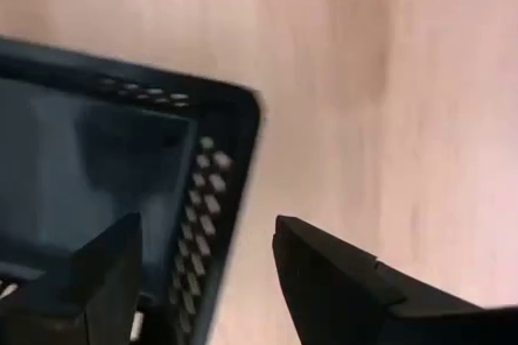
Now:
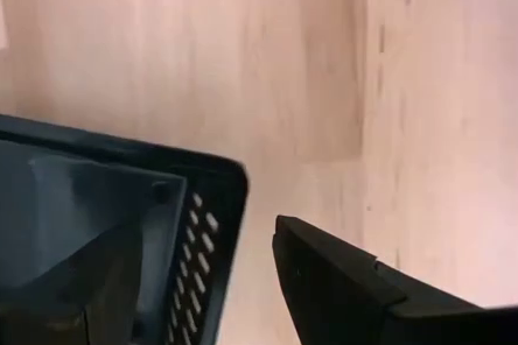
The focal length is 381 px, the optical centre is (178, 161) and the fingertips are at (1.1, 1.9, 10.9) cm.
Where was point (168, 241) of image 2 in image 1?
[174, 187]
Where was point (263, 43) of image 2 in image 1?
out of view
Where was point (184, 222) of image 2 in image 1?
[191, 169]
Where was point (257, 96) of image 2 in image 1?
[273, 31]
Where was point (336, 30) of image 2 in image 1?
out of view
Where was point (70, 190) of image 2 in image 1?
[75, 130]
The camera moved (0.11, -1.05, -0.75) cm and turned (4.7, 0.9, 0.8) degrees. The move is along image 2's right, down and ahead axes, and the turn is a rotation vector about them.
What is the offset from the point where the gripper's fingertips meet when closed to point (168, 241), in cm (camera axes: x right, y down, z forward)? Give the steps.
Match in image 1: (174, 187)
Lens distortion: small
Without the rotation = (174, 187) rotated by (-4.7, -0.9, -0.8) degrees = (169, 219)
Parallax in y = 219 - 241 = -22 px
Pixels from centre = 219 - 161 = 58 px
Depth = (focal length * move down - pixels from centre * move ahead) / parallax = (381 * (-1.05) - 58 * (-0.75)) / (-22) = (-400.05 - (-43.5)) / (-22) = -356.55 / (-22) = 16.2 cm
Right of the camera = (x - centre x) * depth / focal length = (168 - 178) * 16.2 / 381 = -0.4 cm
Down from the camera = (y - centre y) * depth / focal length = (241 - 161) * 16.2 / 381 = 3.4 cm
Offset = (right, down, depth) - fingertips = (-0.4, 3.4, 16.2) - (1.1, 1.9, 10.9) = (-1.5, 1.5, 5.3) cm
Between the fingers? no
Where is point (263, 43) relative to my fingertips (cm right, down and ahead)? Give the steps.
Match in image 1: out of view, so can't triangulate
Estimated depth ~ 15.0 cm
Right of the camera = (x - centre x) * depth / focal length = (263 - 178) * 15.0 / 381 = 3.3 cm
Down from the camera = (y - centre y) * depth / focal length = (43 - 161) * 15.0 / 381 = -4.6 cm
Offset = (right, down, depth) - fingertips = (3.3, -4.6, 15.0) - (1.1, 1.9, 10.9) = (2.2, -6.5, 4.1) cm
Between the fingers? no
